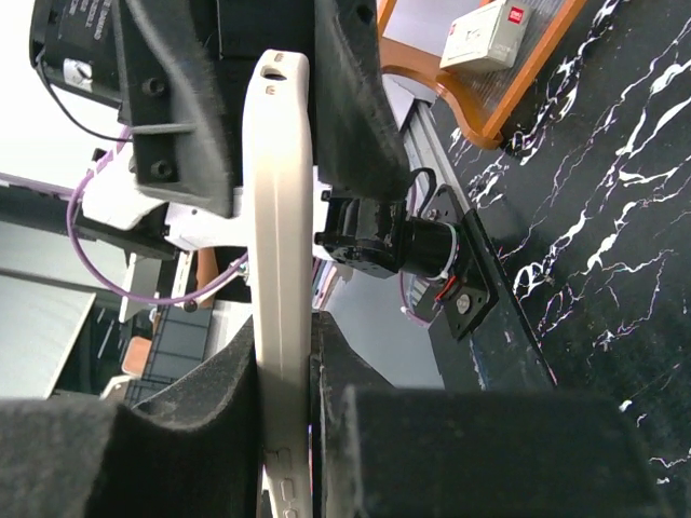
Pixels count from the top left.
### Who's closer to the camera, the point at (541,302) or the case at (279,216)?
The case at (279,216)

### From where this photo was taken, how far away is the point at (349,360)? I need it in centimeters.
9.8 centimeters

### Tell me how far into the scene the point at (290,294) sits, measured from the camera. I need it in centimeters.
8.9 centimeters

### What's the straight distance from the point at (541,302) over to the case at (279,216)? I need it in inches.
13.4 inches

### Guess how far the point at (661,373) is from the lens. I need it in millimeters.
271 millimeters

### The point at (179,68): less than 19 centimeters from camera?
Yep

